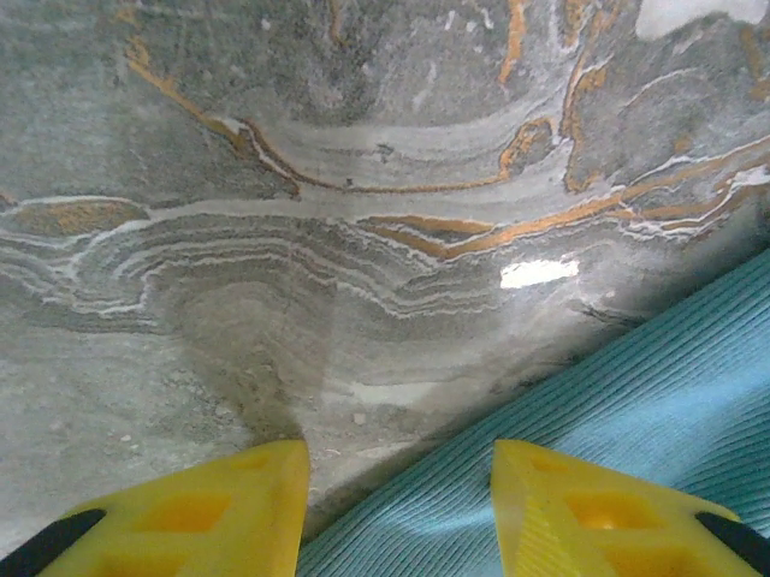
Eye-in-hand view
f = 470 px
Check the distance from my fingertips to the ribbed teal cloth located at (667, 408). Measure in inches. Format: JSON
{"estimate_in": 2.2}
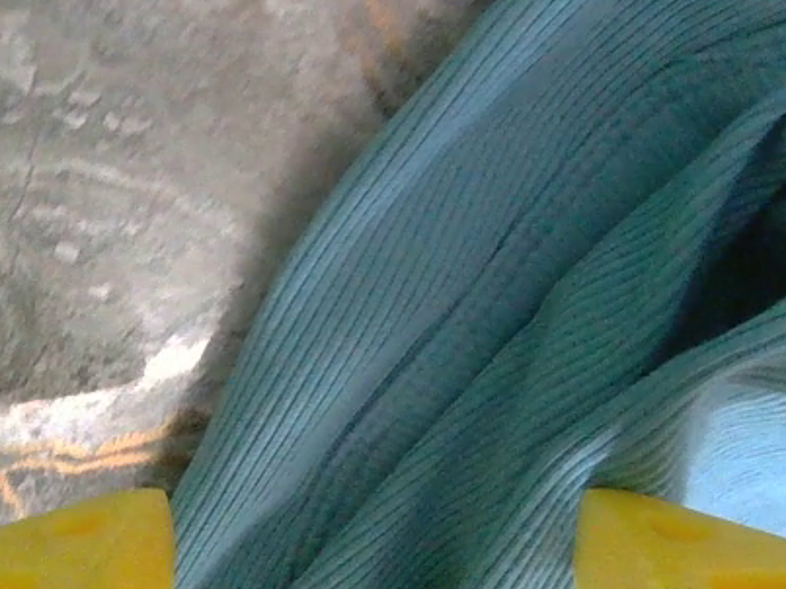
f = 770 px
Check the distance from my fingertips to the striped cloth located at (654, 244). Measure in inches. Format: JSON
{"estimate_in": 2.0}
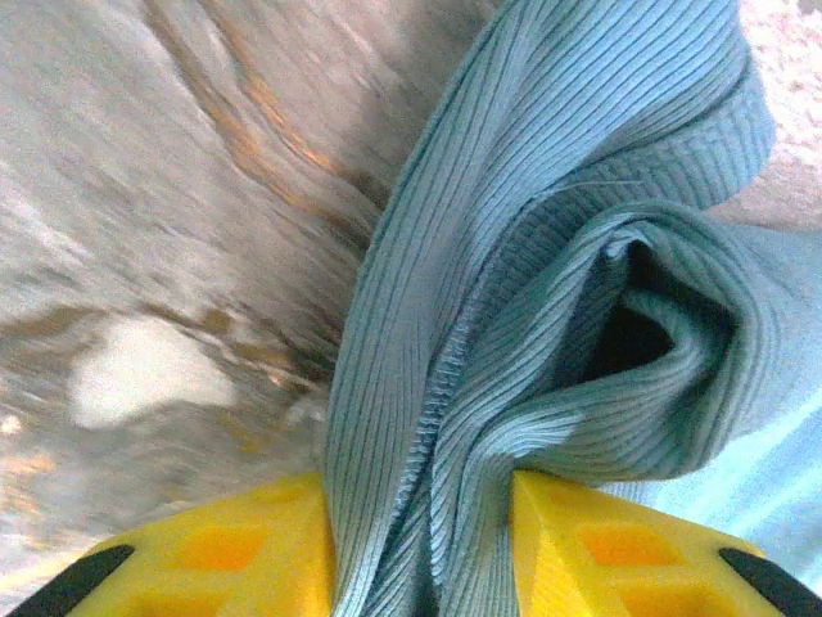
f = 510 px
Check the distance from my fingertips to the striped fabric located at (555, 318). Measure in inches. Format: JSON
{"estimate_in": 1.6}
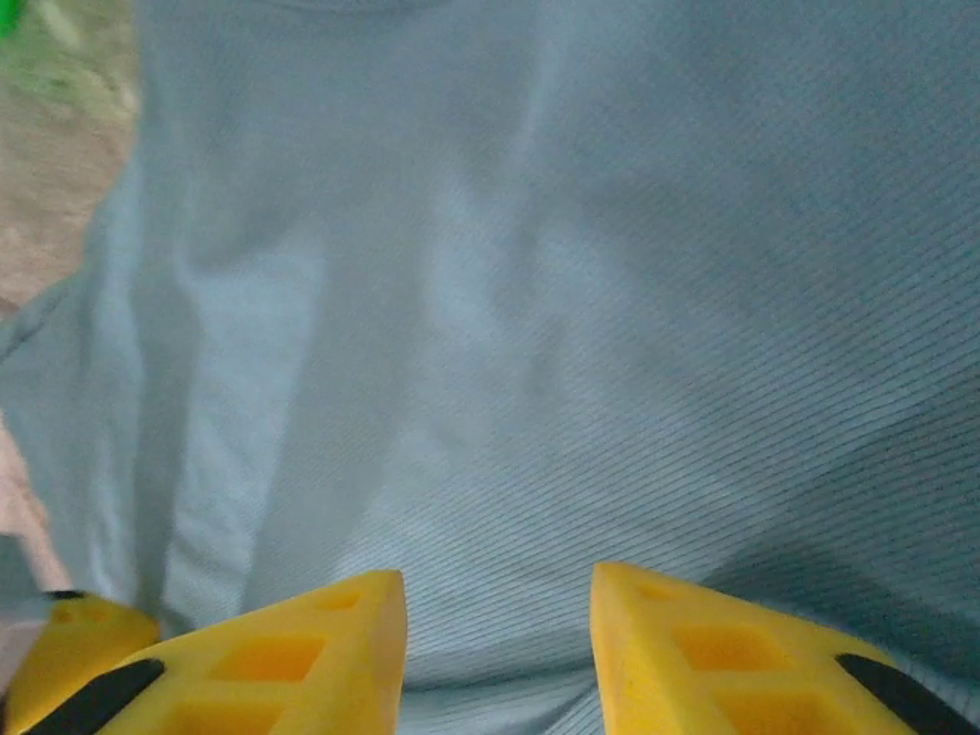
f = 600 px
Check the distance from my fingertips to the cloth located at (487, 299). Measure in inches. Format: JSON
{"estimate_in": 2.6}
